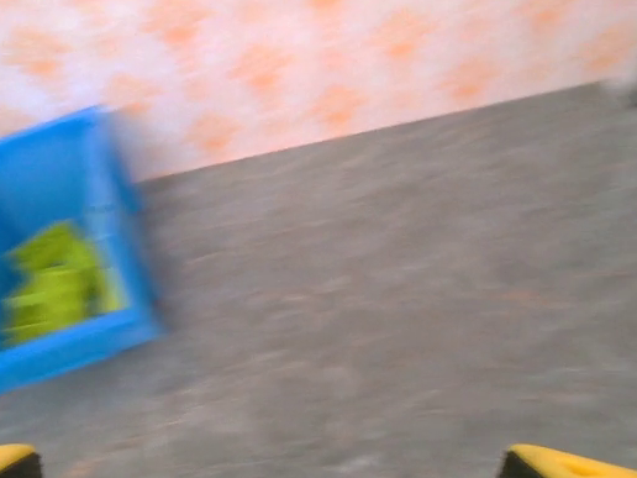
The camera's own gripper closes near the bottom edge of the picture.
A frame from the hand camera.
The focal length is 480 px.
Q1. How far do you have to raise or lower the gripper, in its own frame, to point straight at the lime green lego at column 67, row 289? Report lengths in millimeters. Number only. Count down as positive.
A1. 125

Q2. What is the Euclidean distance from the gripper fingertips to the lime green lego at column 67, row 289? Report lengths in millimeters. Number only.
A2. 399

